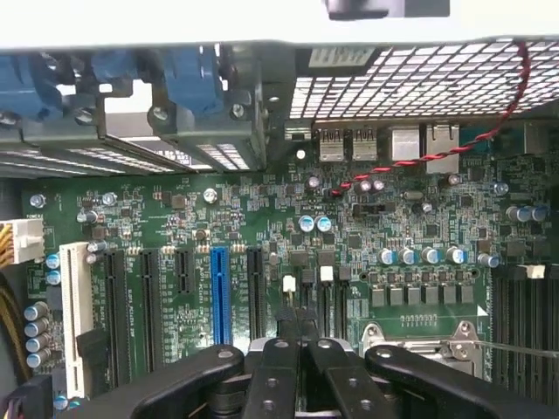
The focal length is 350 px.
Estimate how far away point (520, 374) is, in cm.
20.3
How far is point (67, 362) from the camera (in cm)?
18.8
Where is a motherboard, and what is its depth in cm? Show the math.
Location: (196, 257)
Edge pixels: (28, 287), (549, 223)
Apparent size = √((549 − 28)² + (287 − 223)²) = 525 px
Real size ≈ 31.2 cm
Distance = focal length × real size / apparent size = 350 × 31.2 / 525 = 20.8 cm
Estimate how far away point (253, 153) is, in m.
0.129
